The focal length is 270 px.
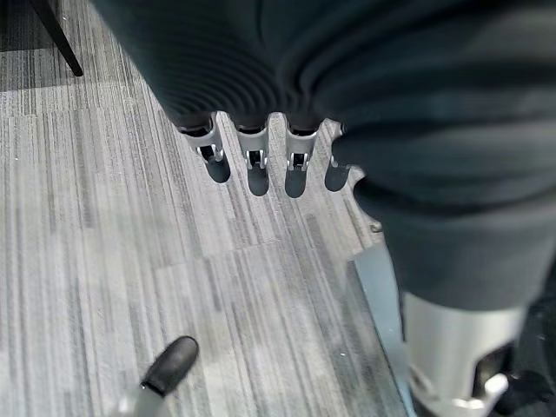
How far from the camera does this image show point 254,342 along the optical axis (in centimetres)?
59.6

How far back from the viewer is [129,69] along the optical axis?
726mm

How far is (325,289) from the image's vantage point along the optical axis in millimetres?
655

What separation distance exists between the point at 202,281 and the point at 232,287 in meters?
0.068

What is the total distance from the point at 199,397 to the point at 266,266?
29.7cm

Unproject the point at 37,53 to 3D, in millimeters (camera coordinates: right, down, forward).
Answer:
(-632, -439, 690)

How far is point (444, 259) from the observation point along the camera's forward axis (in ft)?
0.223

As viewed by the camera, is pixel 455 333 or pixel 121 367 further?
pixel 121 367

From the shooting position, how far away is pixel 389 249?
83mm

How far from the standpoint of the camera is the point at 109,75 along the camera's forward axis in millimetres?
711

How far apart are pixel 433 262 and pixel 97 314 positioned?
0.667 m

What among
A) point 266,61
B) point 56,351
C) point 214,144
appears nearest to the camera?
point 266,61

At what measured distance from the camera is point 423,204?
6.3cm

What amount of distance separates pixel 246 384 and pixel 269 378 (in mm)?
50

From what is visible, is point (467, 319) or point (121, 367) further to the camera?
point (121, 367)

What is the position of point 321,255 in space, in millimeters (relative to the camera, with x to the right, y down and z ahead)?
(92, 79, 677)

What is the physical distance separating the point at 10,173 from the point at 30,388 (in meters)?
0.455

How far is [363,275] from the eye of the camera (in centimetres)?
68.1

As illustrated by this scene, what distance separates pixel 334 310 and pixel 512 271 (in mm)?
619

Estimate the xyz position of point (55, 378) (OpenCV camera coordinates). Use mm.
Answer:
(-435, 294, 515)

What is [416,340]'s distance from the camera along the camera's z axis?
8.4cm

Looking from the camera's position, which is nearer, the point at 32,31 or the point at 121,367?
the point at 121,367

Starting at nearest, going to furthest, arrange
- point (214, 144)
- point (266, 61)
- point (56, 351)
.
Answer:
point (266, 61)
point (214, 144)
point (56, 351)
